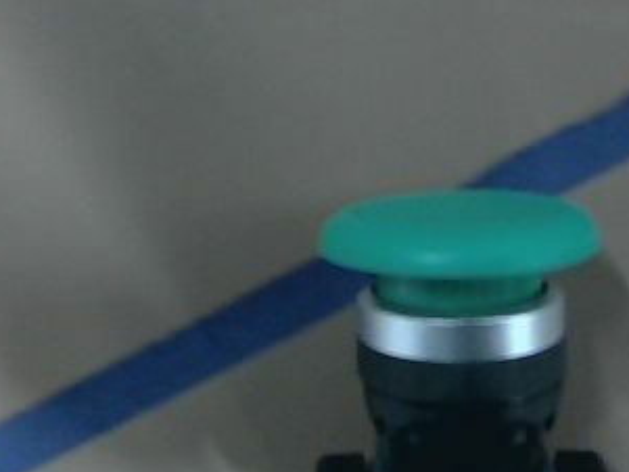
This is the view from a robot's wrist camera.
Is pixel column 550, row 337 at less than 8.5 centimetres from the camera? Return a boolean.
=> False
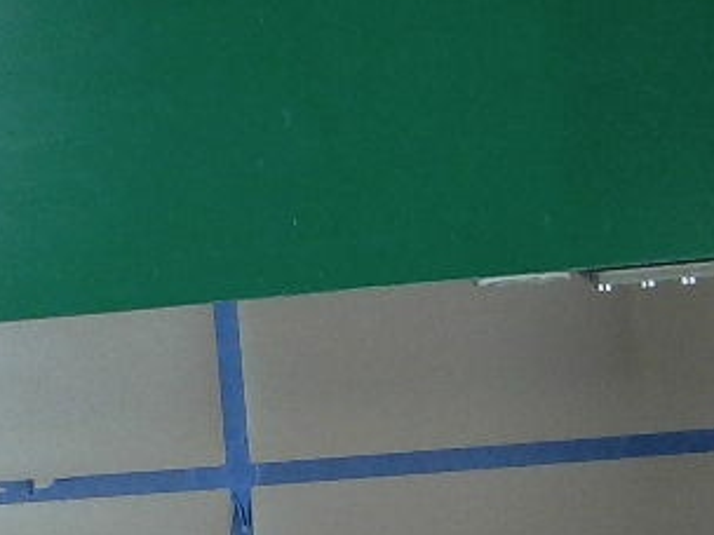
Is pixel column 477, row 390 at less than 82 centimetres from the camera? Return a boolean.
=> True
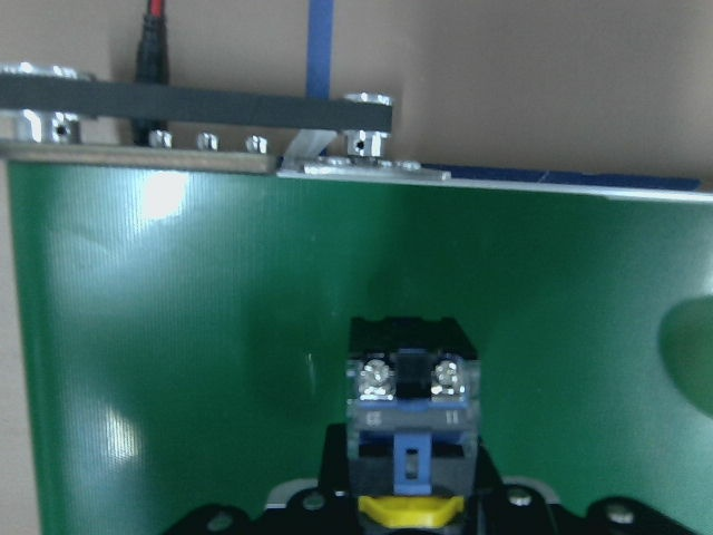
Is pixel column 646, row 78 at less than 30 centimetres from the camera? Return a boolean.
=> True
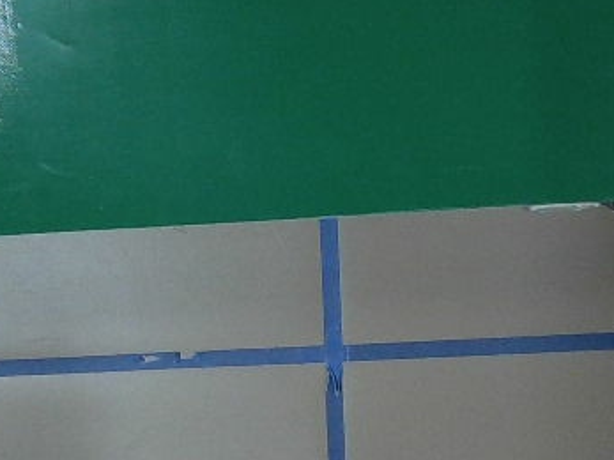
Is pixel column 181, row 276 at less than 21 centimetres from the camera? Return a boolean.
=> False
